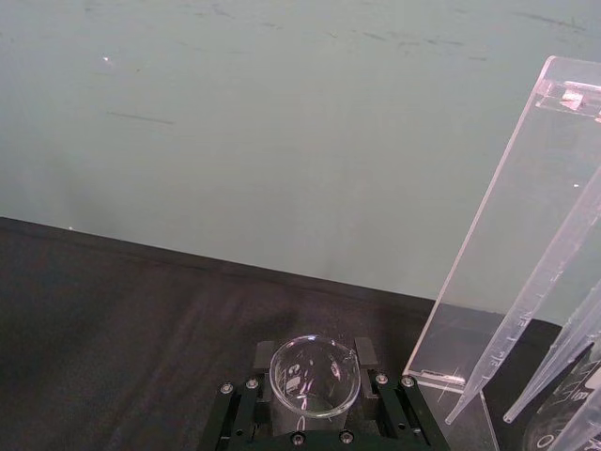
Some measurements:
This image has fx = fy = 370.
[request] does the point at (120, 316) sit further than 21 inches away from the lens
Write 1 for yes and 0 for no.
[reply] 0
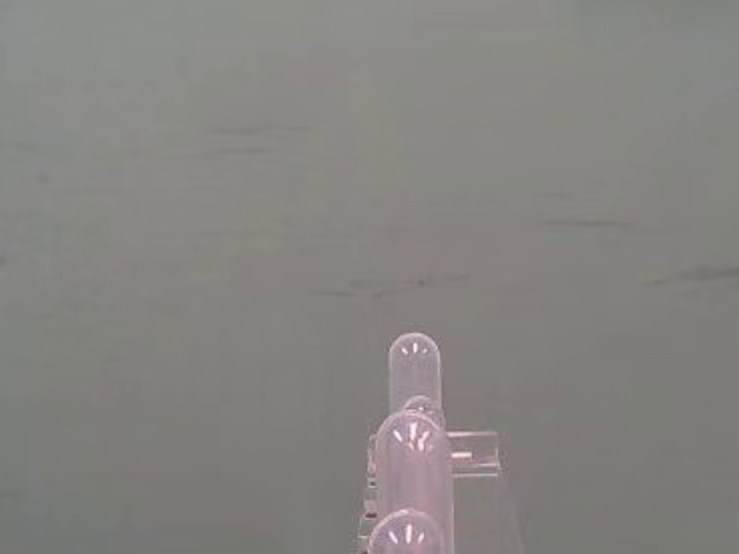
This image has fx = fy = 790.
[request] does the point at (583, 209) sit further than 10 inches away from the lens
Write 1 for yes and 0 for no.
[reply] 1
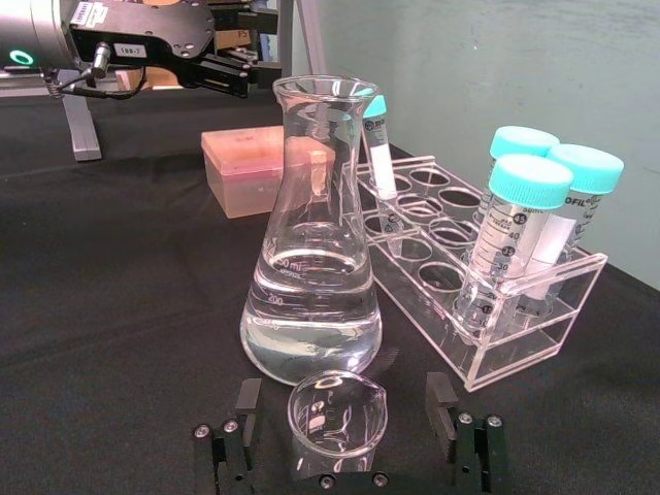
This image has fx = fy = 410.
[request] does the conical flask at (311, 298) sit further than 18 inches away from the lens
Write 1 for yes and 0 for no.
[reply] 0
